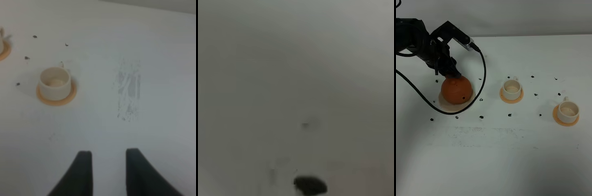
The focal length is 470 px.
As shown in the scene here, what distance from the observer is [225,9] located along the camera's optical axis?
13.7cm

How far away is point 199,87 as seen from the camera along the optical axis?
13.9cm

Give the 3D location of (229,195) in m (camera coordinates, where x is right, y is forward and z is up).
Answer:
(-0.020, 0.140, -0.029)

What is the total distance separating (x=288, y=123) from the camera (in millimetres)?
139

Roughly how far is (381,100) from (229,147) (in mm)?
46

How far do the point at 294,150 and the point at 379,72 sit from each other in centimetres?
3.3

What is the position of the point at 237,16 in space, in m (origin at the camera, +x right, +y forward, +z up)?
(-0.017, 0.137, 0.024)

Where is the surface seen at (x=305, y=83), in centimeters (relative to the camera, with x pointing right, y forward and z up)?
(0.3, 13.8, 0.4)

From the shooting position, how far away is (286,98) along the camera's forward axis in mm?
138

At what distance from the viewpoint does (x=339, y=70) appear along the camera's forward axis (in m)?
0.138

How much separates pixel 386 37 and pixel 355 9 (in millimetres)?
12

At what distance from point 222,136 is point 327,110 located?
32mm

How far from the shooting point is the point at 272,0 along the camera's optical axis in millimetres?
137

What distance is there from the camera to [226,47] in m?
0.138

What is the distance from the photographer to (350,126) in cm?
13.8

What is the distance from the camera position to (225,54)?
138 millimetres
